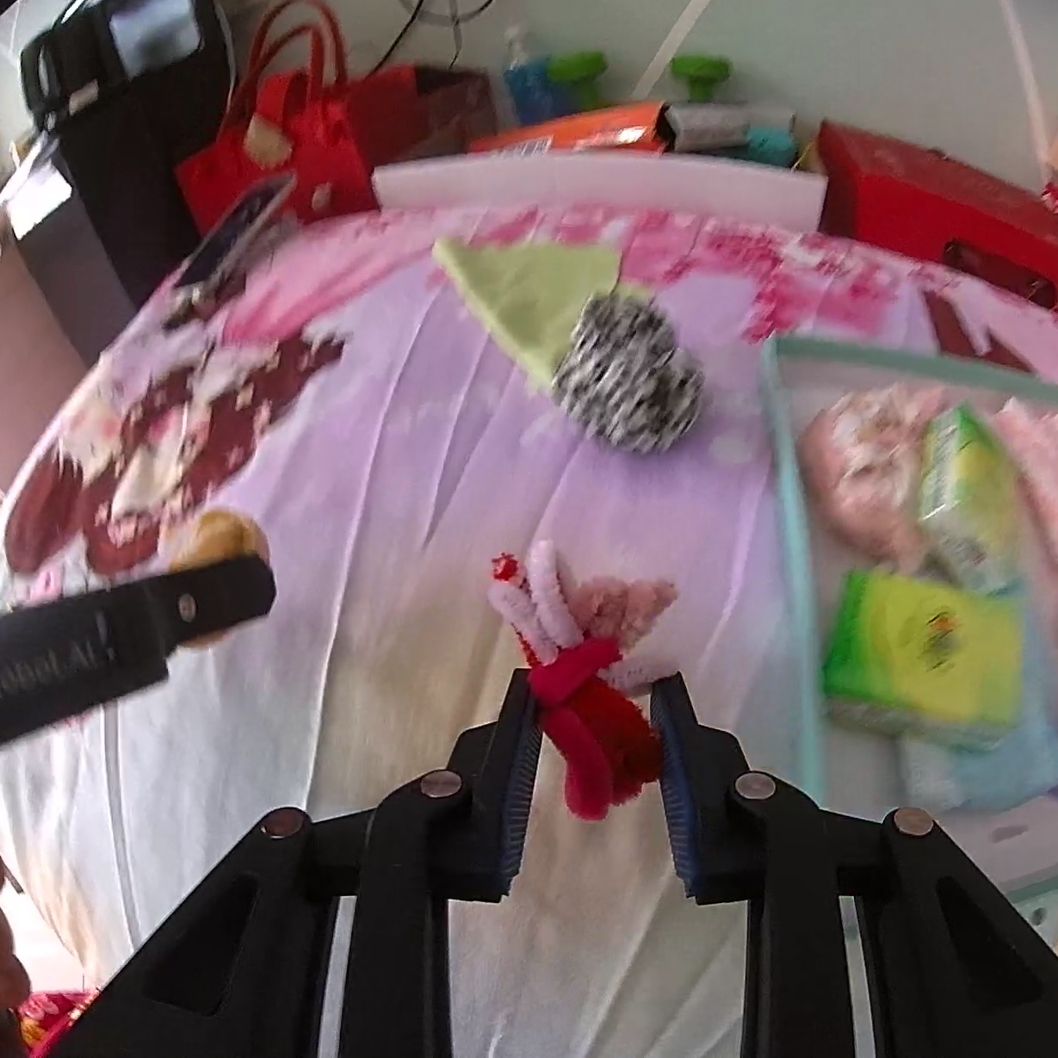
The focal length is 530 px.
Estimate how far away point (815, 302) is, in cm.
27.6
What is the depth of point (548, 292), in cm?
28.5
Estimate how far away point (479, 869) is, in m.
0.062
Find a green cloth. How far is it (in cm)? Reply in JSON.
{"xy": [530, 294], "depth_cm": 28.3}
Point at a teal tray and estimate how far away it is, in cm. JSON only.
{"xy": [798, 368], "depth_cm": 22.7}
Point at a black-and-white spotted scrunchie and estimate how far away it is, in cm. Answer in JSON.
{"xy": [626, 383], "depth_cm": 17.8}
